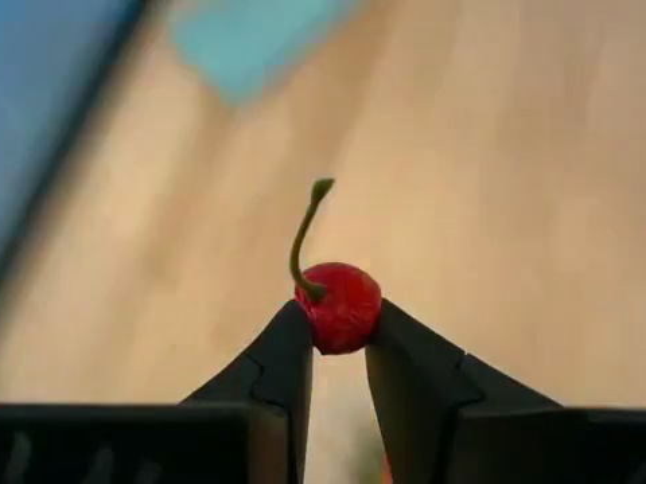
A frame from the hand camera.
distance from point (100, 274) to the small red cherry-like fruit at (339, 307): 31.7 cm
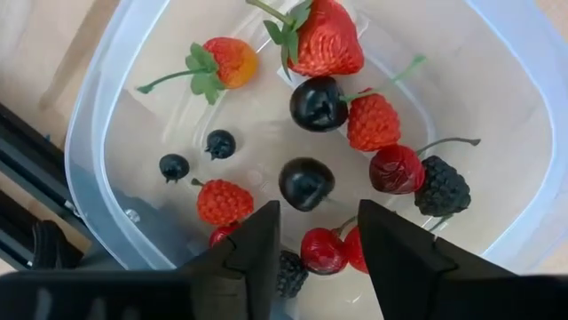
distance from the small fruit at (305, 181) to point (158, 229): 8.4 cm
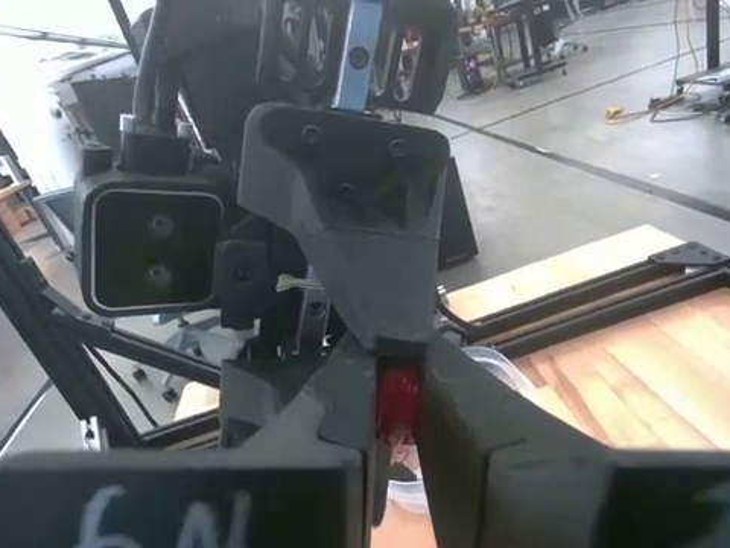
distance from point (533, 37) to the red fruit at (394, 399): 589.3 cm
